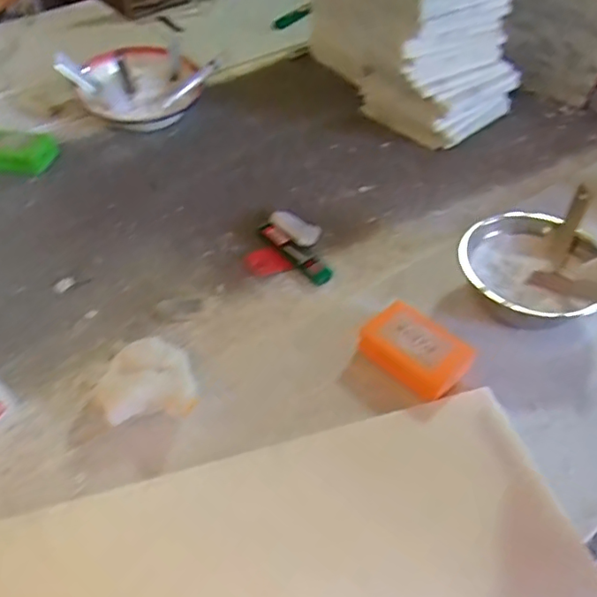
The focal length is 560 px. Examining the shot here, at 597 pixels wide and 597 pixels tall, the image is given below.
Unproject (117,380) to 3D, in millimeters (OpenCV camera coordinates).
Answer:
(-167, 76, 519)

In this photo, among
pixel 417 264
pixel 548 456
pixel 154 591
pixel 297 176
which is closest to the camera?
pixel 154 591

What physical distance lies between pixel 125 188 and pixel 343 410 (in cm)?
45.6

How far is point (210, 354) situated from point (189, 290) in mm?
108

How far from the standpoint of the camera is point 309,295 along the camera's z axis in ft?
2.06

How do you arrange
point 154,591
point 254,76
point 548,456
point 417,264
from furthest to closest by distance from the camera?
point 254,76 → point 417,264 → point 548,456 → point 154,591

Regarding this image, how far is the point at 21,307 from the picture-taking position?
2.044 ft

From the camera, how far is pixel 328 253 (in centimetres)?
66.9

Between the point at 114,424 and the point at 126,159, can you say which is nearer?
the point at 114,424

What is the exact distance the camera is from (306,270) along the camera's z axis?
64.6 centimetres

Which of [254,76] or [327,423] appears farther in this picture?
[254,76]

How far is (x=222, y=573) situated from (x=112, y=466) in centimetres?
12.7

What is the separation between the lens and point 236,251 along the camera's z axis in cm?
68.2

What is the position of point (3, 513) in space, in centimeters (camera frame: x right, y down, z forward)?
(-23.9, 17.4, 45.5)

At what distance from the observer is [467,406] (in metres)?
0.49

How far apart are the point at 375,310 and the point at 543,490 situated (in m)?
0.22

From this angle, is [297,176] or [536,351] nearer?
[536,351]

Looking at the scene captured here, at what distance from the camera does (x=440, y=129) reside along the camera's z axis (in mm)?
812

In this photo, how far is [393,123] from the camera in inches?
34.71

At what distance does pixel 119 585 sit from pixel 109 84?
70.6 centimetres

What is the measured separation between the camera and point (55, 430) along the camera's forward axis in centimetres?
50.8

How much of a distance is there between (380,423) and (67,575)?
269mm

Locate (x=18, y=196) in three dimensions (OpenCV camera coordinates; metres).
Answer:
(-0.374, -0.137, 0.752)
